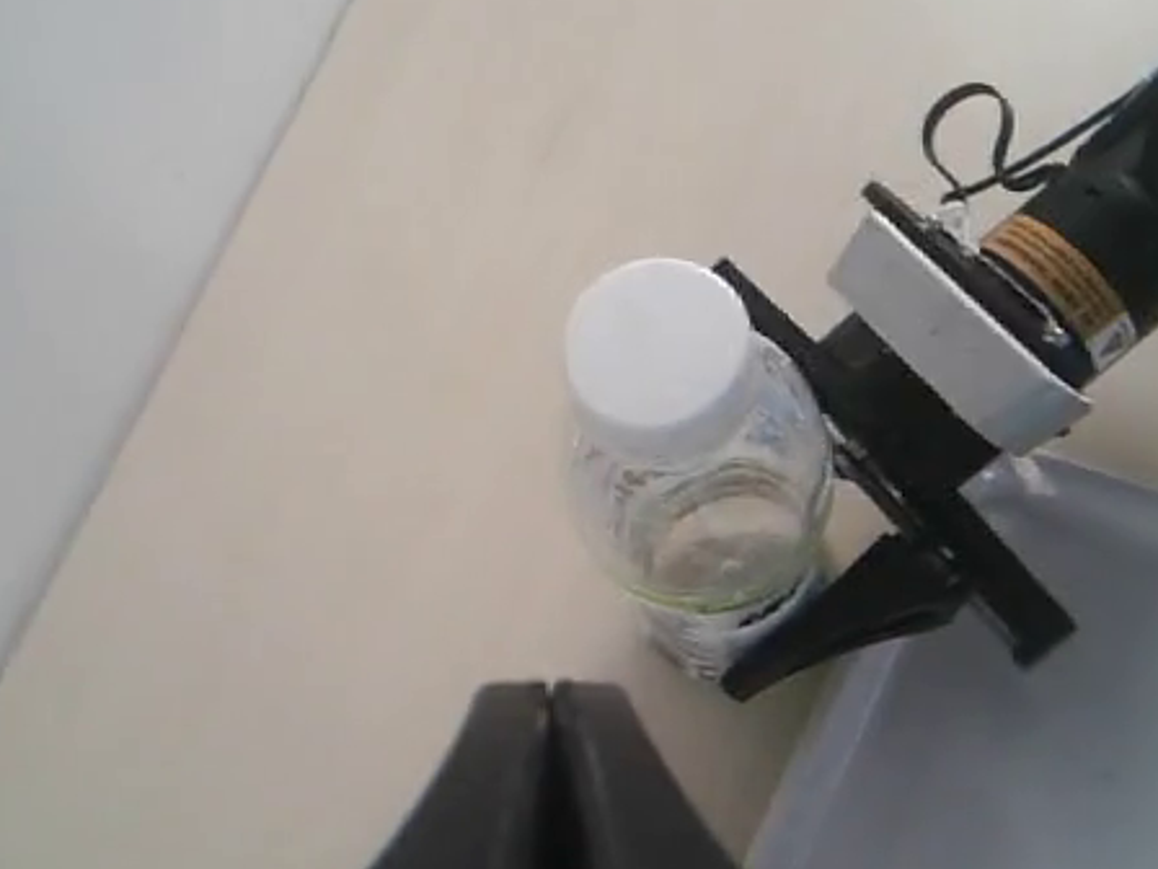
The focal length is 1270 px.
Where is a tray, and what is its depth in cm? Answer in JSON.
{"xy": [1123, 859], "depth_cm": 39.9}
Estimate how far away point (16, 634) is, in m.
0.53
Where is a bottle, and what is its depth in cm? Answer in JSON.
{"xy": [719, 526], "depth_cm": 30.1}
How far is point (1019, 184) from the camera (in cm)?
41.0
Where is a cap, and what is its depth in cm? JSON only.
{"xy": [657, 360], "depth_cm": 24.6}
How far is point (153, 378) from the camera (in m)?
0.57
